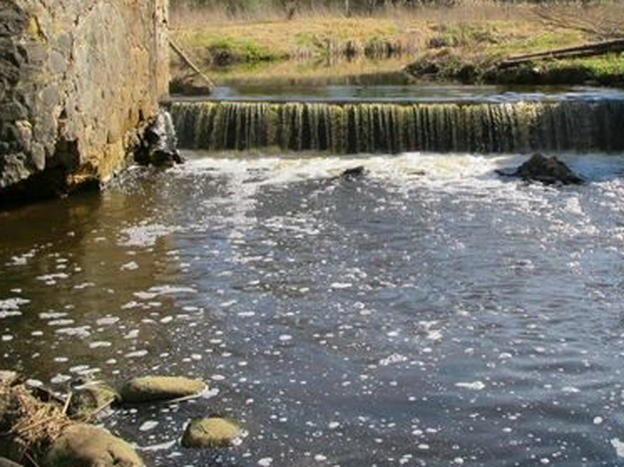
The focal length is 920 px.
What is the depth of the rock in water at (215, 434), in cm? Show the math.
Edge pixels: (181, 436), (243, 432)
Physical size ≈ 27.5 cm
Size in the image = √((243 - 181)² + (436 - 432)²) = 62 px
Depth = focal length · physical size / size in the image = 920 · 27.5 / 62 = 408.1 cm
